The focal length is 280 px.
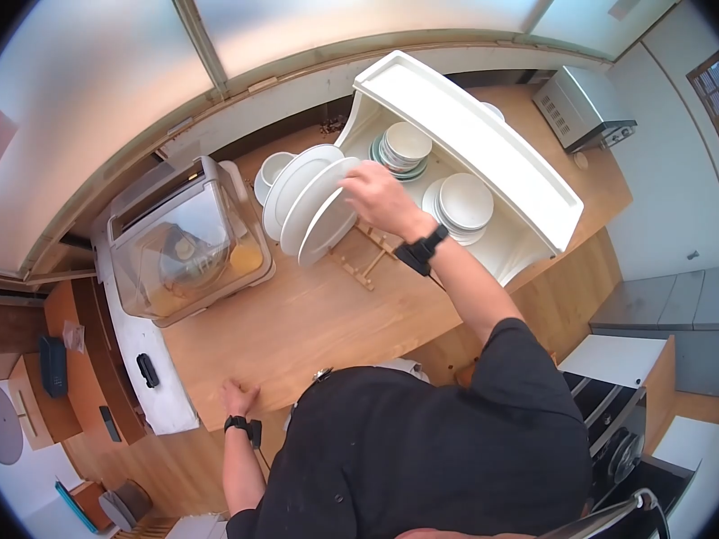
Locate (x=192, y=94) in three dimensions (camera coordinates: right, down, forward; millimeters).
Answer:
(-389, -408, 458)

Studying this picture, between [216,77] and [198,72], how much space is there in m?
0.159

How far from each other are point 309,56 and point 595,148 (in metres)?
1.279

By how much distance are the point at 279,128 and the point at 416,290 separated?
0.599 meters

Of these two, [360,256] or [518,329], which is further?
[360,256]

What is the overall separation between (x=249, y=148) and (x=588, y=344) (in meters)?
2.311

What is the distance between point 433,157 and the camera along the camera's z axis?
2.452 ft

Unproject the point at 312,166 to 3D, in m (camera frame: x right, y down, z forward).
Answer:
(-0.100, -0.216, 0.550)

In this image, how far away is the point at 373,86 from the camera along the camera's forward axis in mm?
485

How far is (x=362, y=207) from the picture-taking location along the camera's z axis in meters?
0.435

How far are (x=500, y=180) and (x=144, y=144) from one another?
74.2cm

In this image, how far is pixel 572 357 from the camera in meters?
1.364

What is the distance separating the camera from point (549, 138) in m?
0.818

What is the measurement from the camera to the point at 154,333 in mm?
663

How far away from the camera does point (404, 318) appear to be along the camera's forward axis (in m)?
0.713

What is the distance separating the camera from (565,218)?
46.8cm

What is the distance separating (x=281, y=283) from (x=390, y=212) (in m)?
0.391

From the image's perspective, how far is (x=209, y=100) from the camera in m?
0.416

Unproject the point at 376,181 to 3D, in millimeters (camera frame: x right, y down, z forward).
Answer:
(26, -134, 409)
